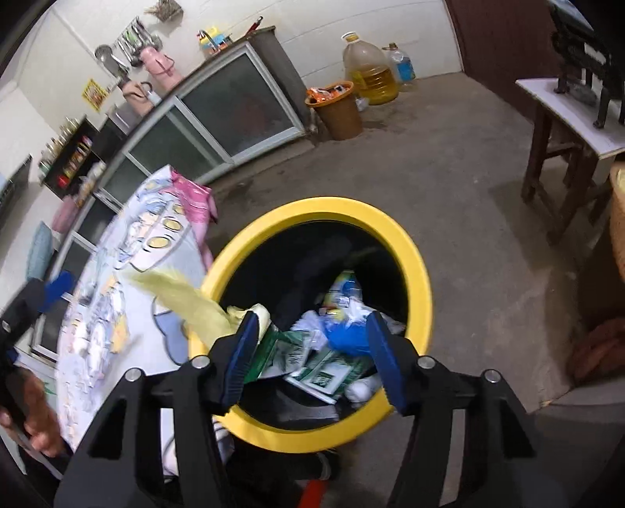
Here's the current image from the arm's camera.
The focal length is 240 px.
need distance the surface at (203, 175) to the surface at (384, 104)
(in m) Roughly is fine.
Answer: 1.24m
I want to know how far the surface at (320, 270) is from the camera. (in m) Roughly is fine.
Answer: 0.35m
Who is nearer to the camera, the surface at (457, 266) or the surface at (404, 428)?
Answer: the surface at (404, 428)
